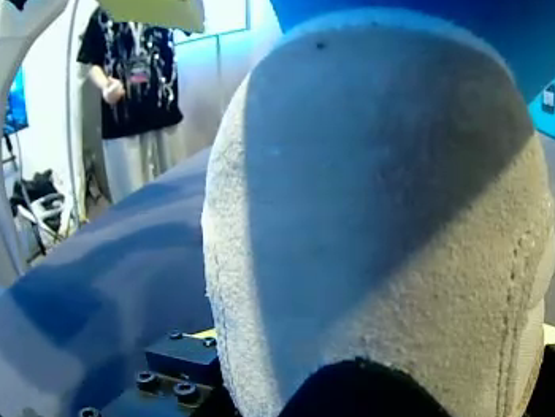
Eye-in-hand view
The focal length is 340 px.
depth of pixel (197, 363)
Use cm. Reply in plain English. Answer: The camera is separated from pixel (197, 363) by 7.8 cm.
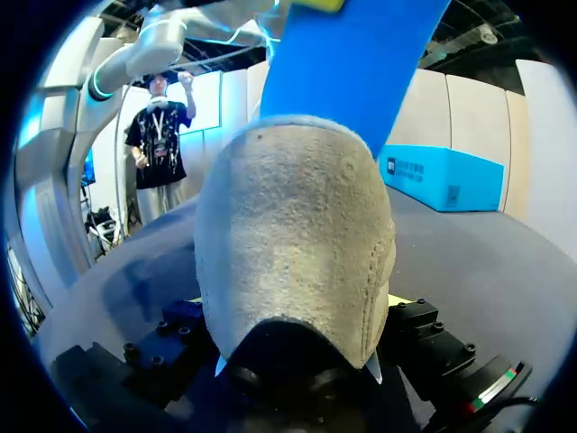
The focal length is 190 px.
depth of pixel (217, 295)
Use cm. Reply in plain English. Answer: The camera is separated from pixel (217, 295) by 5.7 cm.
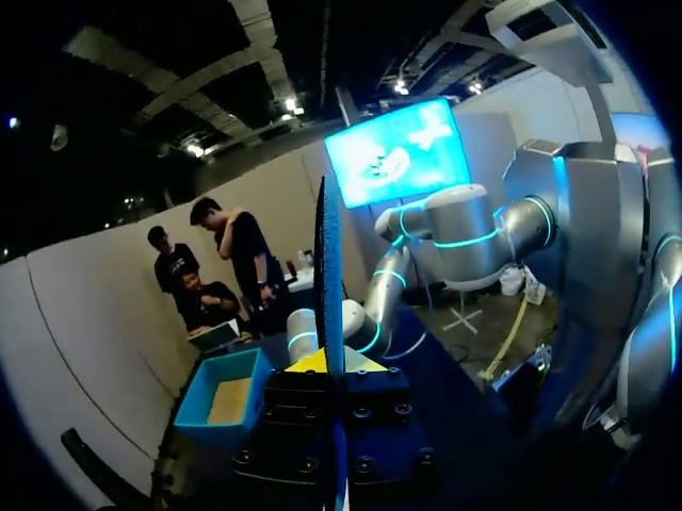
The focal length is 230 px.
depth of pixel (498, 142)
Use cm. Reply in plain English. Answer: The camera is separated from pixel (498, 142) by 171.0 cm.
